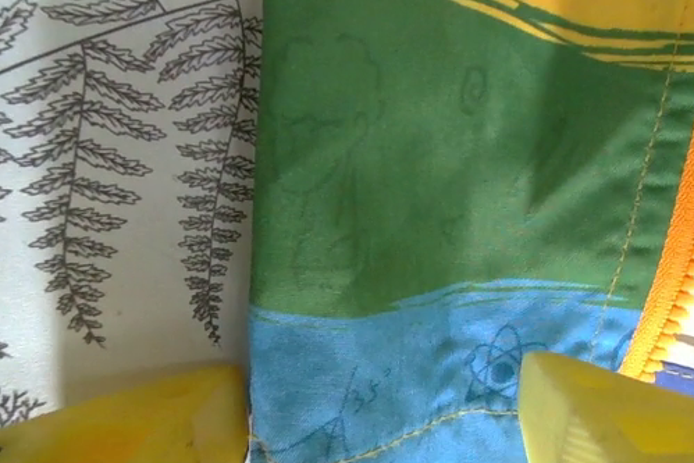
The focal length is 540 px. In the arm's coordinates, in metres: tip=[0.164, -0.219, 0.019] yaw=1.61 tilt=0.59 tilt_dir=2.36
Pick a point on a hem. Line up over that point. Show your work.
Hem: at (381, 449)
Spot straight below the gripper: (378, 379)
Error right in the picture ≈ 0.001 m
Error up in the picture ≈ -0.014 m
Picture right, in the arm's axes = (cos(yaw), sin(yaw)) = (cos(1.61), sin(1.61)) = (-0.039, 0.999)
Picture up, in the arm's axes = (-sin(yaw), cos(yaw)) = (-0.999, -0.039)
Move = error right · picture right + error up · picture up = 0.001 · (-0.039, 0.999) + (-0.014) · (-0.999, -0.039) = (0.014, 0.002) m
New position = tip + move = (0.164, -0.219) + (0.014, 0.002) = (0.178, -0.217) m
Distance to move = √(0.014² + 0.002²) = 0.014 m
Lined up before moving (within 0.02 m)? 0.014 < 0.02, so yes
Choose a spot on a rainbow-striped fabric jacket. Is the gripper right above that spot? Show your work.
Rainbow-striped fabric jacket: at (451, 128)
Spot straight below the gripper: (378, 379)
Error right in the picture ≈ 0.013 m
Error up in the picture ≈ 0.045 m
Picture right, in the arm's axes = (cos(yaw), sin(yaw)) = (cos(1.61), sin(1.61)) = (-0.039, 0.999)
Picture up, in the arm's axes = (-sin(yaw), cos(yaw)) = (-0.999, -0.039)
Move = error right · picture right + error up · picture up = 0.013 · (-0.039, 0.999) + 0.045 · (-0.999, -0.039) = (-0.045, 0.011) m
New position = tip + move = (0.164, -0.219) + (-0.045, 0.011) = (0.119, -0.208) m
Distance to move = √((-0.045)² + 0.011²) = 0.046 m
Lined up (within 0.02 m)? 0.046 ≥ 0.02, so no
